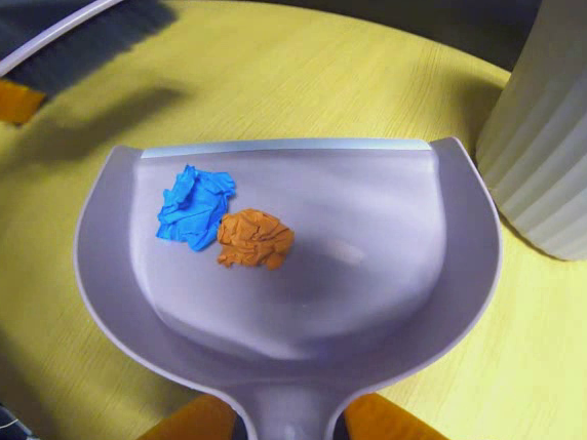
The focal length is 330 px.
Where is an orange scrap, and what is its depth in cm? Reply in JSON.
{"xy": [257, 238], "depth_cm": 17.6}
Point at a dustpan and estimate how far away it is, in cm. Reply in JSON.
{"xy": [288, 338], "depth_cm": 15.5}
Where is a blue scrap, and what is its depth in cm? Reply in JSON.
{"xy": [197, 197], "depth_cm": 17.9}
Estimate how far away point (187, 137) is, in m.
0.235
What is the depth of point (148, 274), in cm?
17.0
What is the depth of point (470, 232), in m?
0.152
